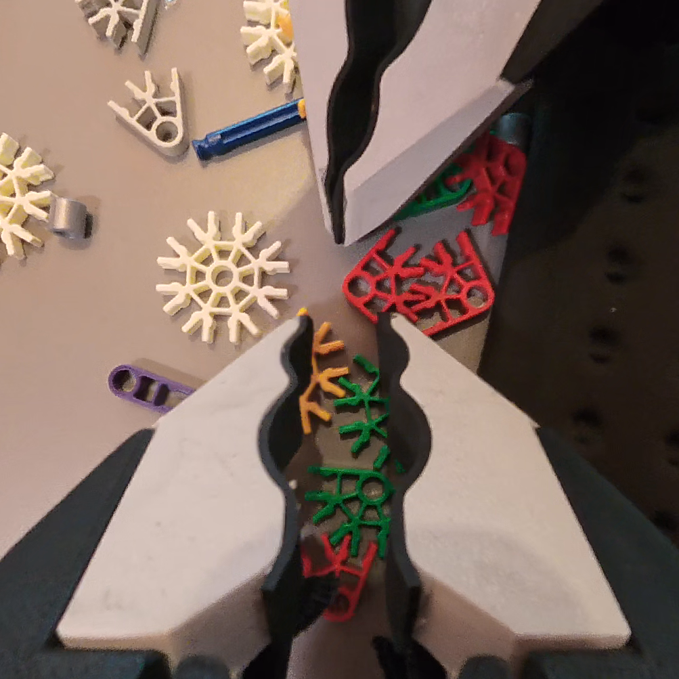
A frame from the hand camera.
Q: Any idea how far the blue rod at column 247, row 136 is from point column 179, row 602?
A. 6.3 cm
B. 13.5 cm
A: B
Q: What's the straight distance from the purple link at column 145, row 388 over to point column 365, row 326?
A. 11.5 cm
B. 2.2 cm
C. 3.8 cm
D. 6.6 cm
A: D
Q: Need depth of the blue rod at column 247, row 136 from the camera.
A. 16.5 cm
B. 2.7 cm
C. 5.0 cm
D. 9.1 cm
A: A
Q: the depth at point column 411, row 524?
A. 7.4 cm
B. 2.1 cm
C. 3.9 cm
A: A
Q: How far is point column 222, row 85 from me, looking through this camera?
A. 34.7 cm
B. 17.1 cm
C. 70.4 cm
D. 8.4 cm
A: B
